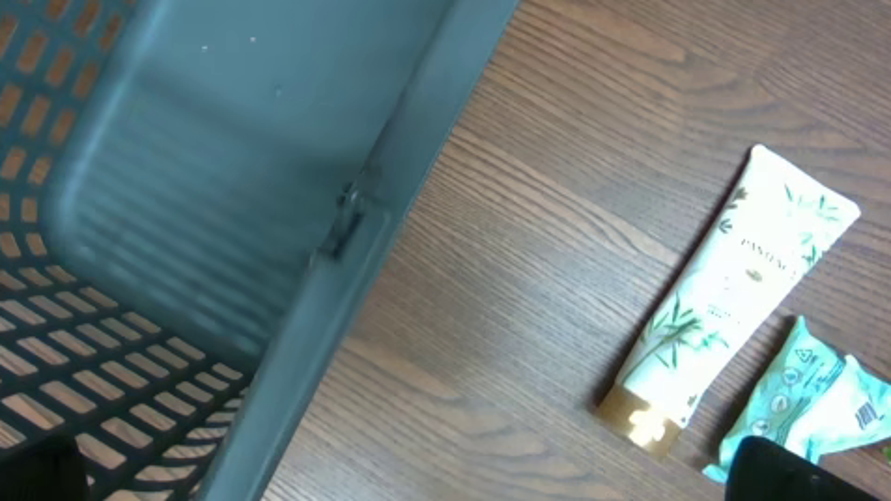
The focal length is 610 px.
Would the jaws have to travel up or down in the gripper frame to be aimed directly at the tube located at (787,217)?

down

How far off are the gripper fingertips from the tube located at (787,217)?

around 0.39 metres

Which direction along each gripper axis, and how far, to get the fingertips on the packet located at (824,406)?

0.26 metres to the right; 0.17 metres down; 0.22 metres forward

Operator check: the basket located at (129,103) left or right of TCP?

left

